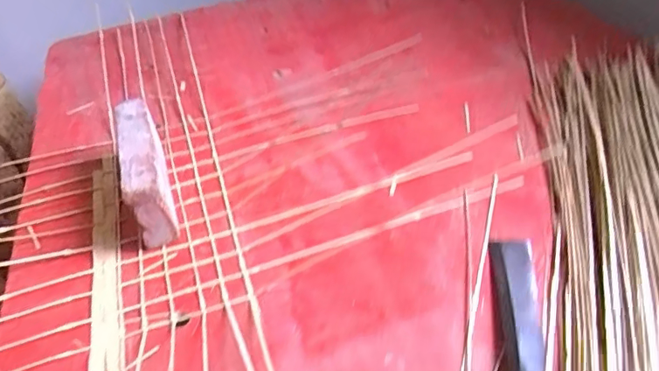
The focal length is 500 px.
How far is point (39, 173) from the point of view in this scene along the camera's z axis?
0.87 meters

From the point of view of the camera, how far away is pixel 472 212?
726 millimetres

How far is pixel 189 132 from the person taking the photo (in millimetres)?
920

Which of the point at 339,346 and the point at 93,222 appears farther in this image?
the point at 93,222

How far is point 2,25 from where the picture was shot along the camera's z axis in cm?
142.7

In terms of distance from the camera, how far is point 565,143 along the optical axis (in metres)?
0.80

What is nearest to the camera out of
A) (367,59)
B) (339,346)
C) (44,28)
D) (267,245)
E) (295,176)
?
(339,346)

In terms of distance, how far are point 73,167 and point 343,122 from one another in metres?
0.48

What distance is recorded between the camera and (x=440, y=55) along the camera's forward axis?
983 mm

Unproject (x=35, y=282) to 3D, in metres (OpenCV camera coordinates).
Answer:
(-0.413, 0.135, 0.701)

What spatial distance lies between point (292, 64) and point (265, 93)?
0.487ft

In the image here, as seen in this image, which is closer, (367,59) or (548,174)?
(548,174)

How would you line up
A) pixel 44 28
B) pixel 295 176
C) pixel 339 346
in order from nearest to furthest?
1. pixel 339 346
2. pixel 295 176
3. pixel 44 28

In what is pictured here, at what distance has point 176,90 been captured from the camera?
3.365ft

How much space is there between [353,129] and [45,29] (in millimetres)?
1013

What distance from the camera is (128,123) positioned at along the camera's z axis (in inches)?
29.87

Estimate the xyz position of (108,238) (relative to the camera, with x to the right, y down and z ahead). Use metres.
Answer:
(-0.326, 0.078, 0.737)

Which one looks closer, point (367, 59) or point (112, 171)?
point (112, 171)

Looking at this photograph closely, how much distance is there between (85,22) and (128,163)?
2.548 feet

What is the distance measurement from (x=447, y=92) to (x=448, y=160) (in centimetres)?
21.8

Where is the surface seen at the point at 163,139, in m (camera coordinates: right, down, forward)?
(-0.300, -0.083, 0.905)

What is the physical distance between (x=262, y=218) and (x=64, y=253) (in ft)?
0.94

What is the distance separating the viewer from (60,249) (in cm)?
72.8
